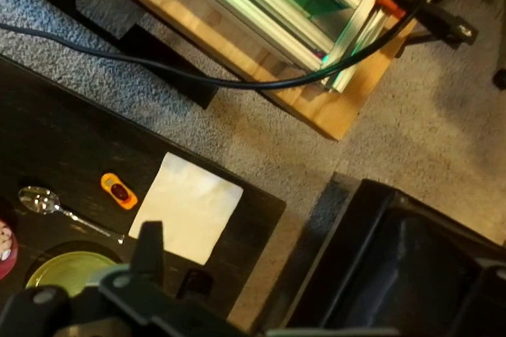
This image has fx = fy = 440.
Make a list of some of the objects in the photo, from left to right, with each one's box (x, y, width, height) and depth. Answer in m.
metal spoon: [19, 186, 106, 58]; 0.742 m
green plate: [26, 251, 89, 46]; 0.778 m
white napkin: [129, 153, 114, 112]; 0.812 m

